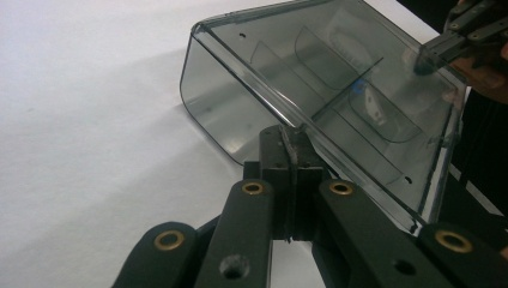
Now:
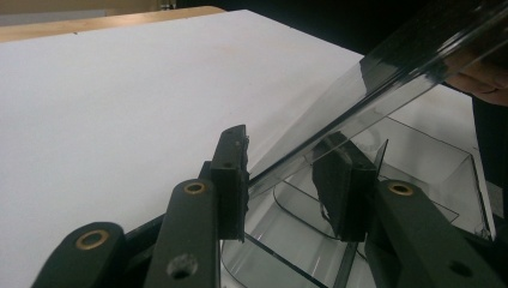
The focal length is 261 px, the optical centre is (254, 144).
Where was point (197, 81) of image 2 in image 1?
out of view
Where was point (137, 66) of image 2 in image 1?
out of view
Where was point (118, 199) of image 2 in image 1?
[85, 14]
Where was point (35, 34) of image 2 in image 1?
out of view
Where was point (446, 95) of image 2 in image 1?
hidden
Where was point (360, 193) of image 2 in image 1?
on the gripper
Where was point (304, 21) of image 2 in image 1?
out of view
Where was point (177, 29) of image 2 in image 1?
out of view
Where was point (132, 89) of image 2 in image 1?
out of view
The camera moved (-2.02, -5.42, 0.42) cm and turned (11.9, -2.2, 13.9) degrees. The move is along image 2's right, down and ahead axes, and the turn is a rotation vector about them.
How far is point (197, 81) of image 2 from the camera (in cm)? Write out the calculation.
In image 1: out of view, so can't triangulate
Depth by eye ≈ 30.7 cm
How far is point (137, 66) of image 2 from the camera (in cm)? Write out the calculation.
In image 1: out of view, so can't triangulate
Depth by eye ≈ 30.5 cm
